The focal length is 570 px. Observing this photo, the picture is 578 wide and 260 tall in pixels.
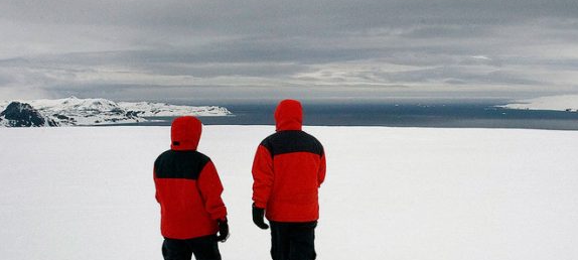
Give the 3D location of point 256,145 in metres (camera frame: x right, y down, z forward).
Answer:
(-1.21, 0.59, 21.80)

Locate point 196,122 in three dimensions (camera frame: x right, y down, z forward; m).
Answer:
(-0.72, -0.06, 4.62)

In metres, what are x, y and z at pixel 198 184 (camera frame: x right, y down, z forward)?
(-0.71, 0.43, 4.62)

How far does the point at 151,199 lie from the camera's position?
1100 centimetres

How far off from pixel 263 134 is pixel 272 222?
2231 cm

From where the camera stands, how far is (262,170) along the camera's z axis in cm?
469

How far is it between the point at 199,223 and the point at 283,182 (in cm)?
74

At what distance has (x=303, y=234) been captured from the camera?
4830mm

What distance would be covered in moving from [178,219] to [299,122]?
4.13 ft

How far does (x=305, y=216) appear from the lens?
481cm

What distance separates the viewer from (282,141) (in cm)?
475

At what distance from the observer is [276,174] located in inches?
188

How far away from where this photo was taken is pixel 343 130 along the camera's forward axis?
28.0m

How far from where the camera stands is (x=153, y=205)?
10370mm

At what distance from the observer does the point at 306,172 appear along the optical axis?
477cm
